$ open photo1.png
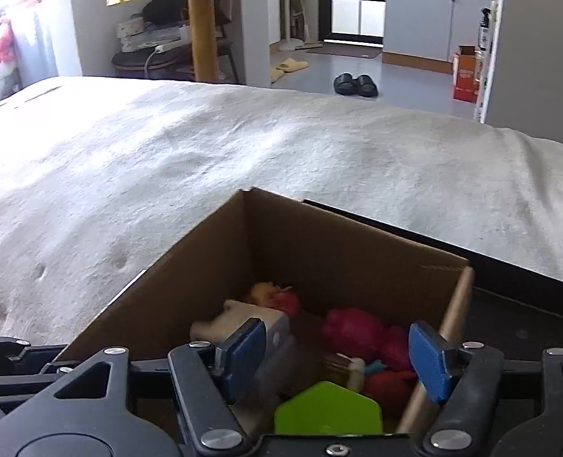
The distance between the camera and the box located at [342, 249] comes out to 22.0 cm.
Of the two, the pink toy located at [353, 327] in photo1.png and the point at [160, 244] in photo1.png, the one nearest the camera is the pink toy located at [353, 327] in photo1.png.
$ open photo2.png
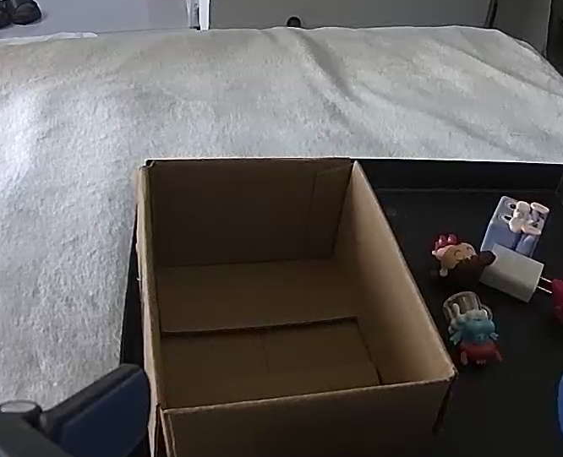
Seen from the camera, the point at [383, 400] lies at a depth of 29.0 cm.
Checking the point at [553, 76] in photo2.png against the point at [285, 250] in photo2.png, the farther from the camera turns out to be the point at [553, 76] in photo2.png.
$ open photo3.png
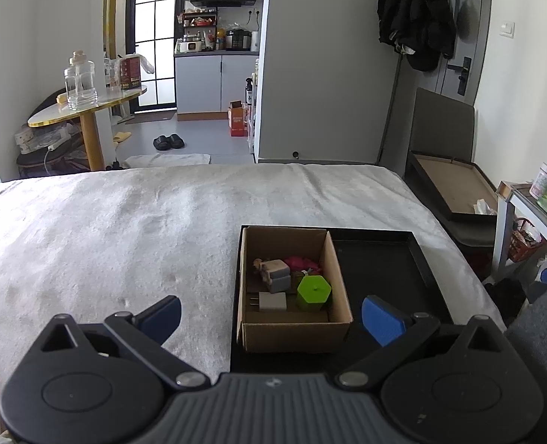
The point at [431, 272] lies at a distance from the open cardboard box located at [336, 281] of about 24.1 cm.
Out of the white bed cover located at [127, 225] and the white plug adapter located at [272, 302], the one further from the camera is the white bed cover.
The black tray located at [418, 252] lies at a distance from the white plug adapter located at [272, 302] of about 34.8 cm.
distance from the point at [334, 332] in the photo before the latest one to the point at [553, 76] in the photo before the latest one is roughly 55.6 cm
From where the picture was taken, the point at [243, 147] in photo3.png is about 213.3 cm away.
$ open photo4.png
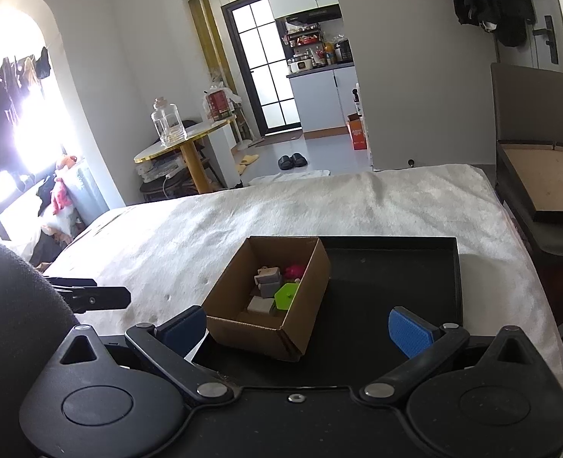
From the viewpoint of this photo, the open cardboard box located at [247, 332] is 36.5 cm away.
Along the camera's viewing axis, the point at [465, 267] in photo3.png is 54.1 cm out.
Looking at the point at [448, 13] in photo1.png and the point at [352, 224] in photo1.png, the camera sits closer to the point at [352, 224] in photo1.png.
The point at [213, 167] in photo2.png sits 41.7 cm from the camera.
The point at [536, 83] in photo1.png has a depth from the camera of 112.4 cm.
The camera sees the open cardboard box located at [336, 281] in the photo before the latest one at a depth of 40.9 cm.
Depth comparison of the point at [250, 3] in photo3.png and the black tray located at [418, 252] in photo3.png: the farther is the point at [250, 3] in photo3.png.
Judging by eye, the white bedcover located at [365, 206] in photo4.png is 70.3 cm from the camera.
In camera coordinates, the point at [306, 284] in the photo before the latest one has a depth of 42.5 cm.
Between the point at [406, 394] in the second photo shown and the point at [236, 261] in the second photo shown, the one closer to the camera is the point at [406, 394] in the second photo shown.
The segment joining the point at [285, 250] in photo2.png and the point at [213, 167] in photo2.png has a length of 8.6 cm.
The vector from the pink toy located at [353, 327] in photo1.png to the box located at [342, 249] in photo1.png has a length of 4.6 cm.
